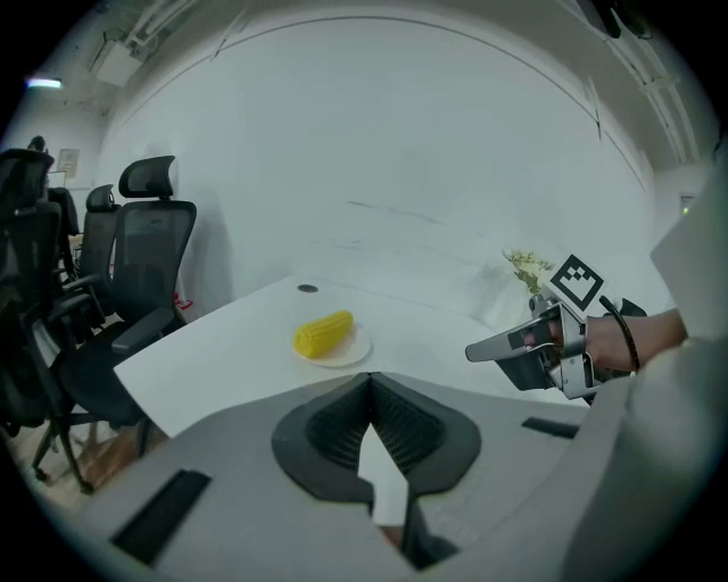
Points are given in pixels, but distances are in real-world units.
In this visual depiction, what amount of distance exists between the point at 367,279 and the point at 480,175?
1.973 ft

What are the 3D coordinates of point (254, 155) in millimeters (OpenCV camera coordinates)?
(-494, -601, 562)

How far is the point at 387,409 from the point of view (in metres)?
0.085

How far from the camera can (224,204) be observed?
635 millimetres

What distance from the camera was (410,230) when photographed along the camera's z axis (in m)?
0.601

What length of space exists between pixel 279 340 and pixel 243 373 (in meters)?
0.097

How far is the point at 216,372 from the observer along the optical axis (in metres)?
0.186

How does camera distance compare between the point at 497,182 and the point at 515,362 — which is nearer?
the point at 515,362

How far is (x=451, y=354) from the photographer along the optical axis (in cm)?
37.2

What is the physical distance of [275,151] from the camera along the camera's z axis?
55.4cm

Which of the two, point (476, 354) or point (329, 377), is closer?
point (476, 354)

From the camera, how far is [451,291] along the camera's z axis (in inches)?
25.47

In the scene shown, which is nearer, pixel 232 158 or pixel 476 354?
pixel 476 354

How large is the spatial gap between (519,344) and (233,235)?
100.6 centimetres

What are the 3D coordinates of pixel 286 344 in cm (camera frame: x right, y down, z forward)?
(-14.5, 9.9, 28.8)

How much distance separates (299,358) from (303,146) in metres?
0.758

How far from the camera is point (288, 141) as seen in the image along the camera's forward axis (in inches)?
21.22
